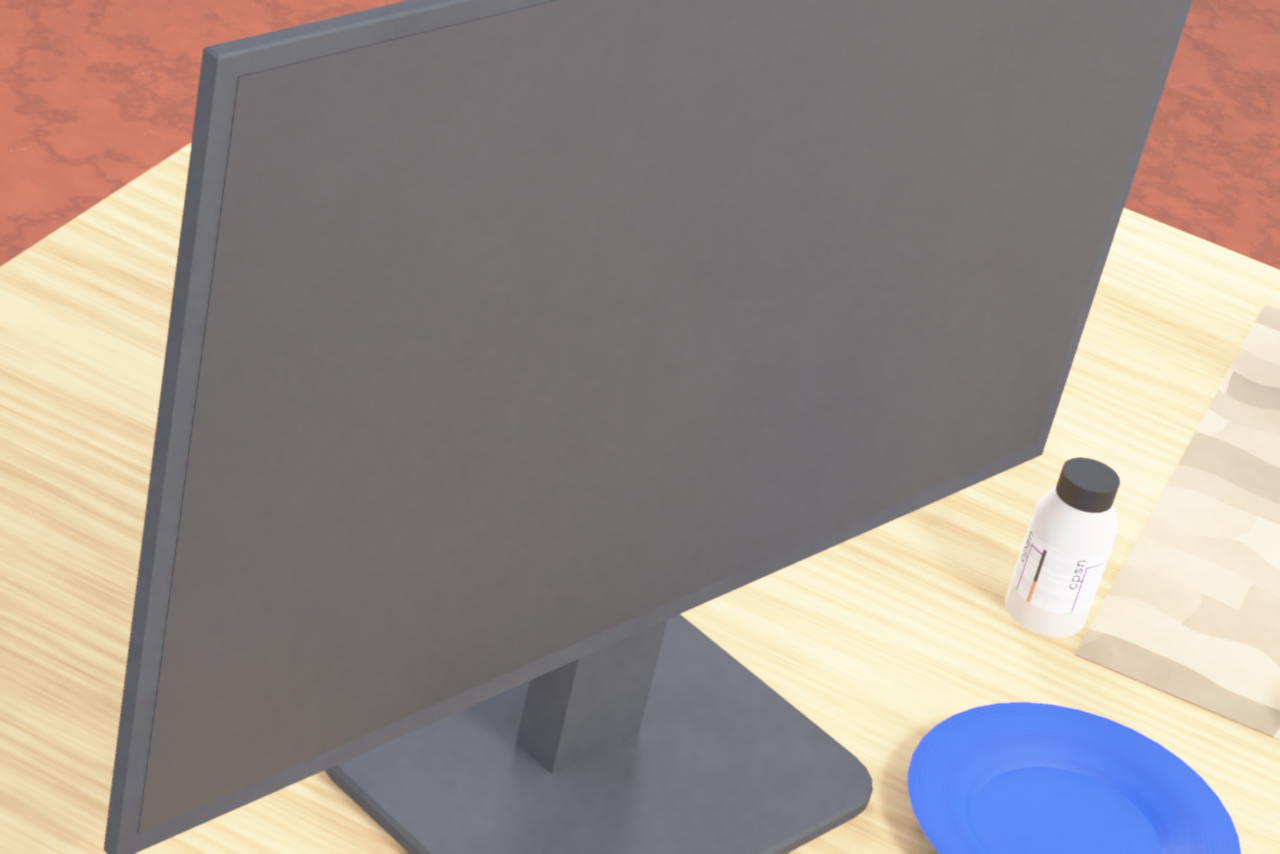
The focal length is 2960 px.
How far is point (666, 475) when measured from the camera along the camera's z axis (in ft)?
4.091

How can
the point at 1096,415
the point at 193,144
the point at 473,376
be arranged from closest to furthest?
the point at 193,144 → the point at 473,376 → the point at 1096,415

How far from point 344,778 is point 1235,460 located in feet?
2.030

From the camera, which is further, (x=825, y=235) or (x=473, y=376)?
(x=825, y=235)

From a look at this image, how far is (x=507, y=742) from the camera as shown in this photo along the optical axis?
1.347 metres

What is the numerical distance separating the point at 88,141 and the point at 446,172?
2073 millimetres

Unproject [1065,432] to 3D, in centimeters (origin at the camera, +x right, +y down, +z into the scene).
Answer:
(24.1, 0.3, 167.7)

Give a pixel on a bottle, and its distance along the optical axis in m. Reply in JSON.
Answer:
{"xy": [1065, 550], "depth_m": 1.483}

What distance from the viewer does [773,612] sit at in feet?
4.868

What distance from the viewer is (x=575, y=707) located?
4.322 ft

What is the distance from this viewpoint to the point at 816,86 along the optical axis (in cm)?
117.0

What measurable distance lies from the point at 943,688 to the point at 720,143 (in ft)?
1.353

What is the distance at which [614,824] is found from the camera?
4.315 feet

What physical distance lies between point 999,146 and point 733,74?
20.6cm

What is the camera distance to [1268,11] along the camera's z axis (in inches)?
153.58

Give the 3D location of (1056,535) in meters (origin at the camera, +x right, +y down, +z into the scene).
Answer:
(0.209, 0.054, 1.482)

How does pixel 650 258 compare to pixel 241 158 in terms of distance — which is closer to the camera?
pixel 241 158

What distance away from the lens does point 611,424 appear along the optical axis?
1.197 meters
